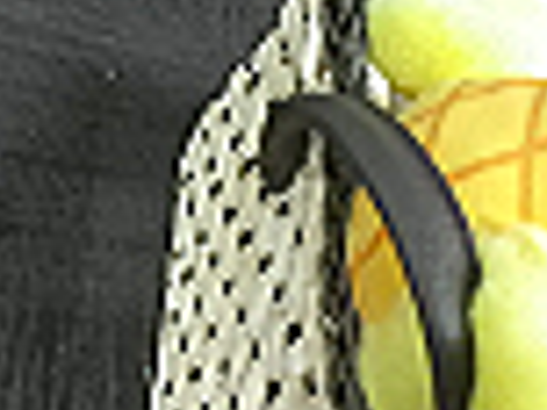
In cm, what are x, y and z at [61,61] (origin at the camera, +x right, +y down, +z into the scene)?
(-20.2, -13.9, 64.0)

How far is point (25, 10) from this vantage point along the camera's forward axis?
63.1cm

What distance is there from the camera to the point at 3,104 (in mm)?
609

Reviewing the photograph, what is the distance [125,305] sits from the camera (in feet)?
2.063

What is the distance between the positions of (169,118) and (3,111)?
0.507 feet

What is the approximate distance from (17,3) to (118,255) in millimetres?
256

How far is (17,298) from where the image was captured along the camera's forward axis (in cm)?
58.6

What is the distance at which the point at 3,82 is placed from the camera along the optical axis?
0.612 metres

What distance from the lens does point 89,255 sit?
62.1cm

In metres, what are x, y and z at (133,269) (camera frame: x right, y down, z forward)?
(-0.132, 0.062, 0.637)

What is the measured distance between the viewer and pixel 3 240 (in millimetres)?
589

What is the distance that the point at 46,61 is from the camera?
2.081ft

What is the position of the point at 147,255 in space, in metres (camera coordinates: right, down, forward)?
(-0.120, 0.049, 0.647)

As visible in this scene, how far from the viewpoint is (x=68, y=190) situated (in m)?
0.623
